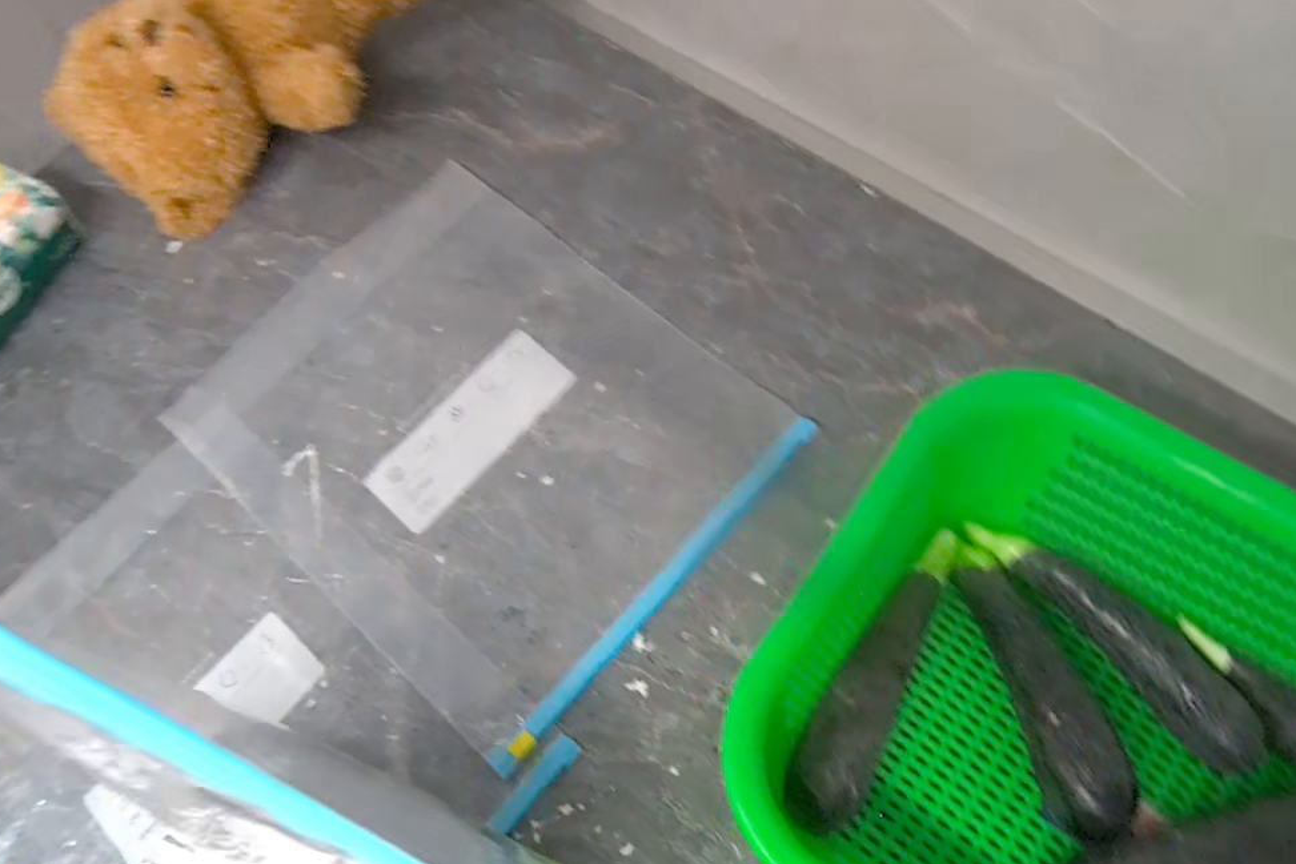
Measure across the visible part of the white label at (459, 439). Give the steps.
Real size ≈ 13.7 cm
Edges: (390, 509), (547, 352)
Size in pixels = sqrt((547 - 390)^2 + (509 - 352)^2) = 222 px
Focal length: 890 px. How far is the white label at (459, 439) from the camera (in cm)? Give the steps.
Depth = focal length * real size / size in pixels = 890 * 13.7 / 222 = 54.9 cm
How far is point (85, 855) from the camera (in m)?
0.48
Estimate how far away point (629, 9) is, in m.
0.69
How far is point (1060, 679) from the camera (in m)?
0.43
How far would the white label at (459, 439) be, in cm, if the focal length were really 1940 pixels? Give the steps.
Depth = focal length * real size / size in pixels = 1940 * 13.7 / 222 = 119.7 cm
